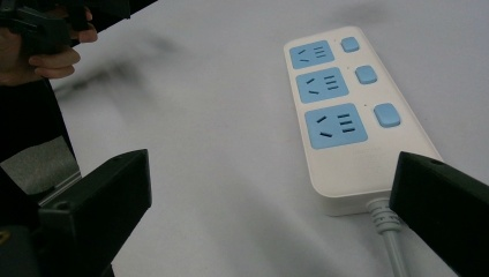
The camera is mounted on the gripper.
width of the blue switch at x=384, y=110? In mm, please. Just the number.
=> 12
What's the depth of the blue switch at x=384, y=110 in this frame? In mm, please. Just the number.
=> 160
